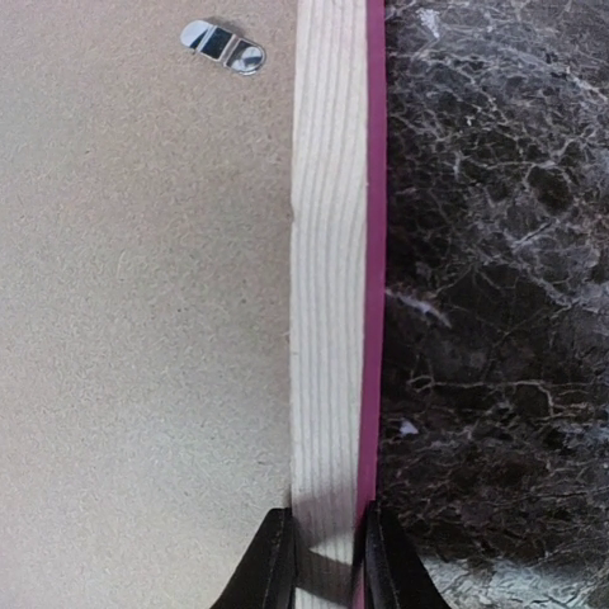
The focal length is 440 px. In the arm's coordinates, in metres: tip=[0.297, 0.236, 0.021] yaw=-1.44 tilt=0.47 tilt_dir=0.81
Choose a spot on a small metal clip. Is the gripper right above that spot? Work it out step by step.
Small metal clip: pixel (236, 53)
Where the gripper would land: (330, 525)
Gap right in the image ≈ -0.025 m
Gap up in the image ≈ 0.115 m
Image right, in the arm's axes = (cos(yaw), sin(yaw)) = (cos(-1.44), sin(-1.44)) = (0.130, -0.991)
Image up, in the arm's axes = (-sin(yaw), cos(yaw)) = (0.991, 0.130)
Move = gap right × image right + gap up × image up = -0.025 × (0.130, -0.991) + 0.115 × (0.991, 0.130) = (0.111, 0.040) m
New position = tip + move = (0.297, 0.236) + (0.111, 0.040) = (0.408, 0.276) m
Distance to move = √(0.111² + 0.040²) = 0.118 m
Lined up (within 0.02 m)? 0.118 ≥ 0.02, so no
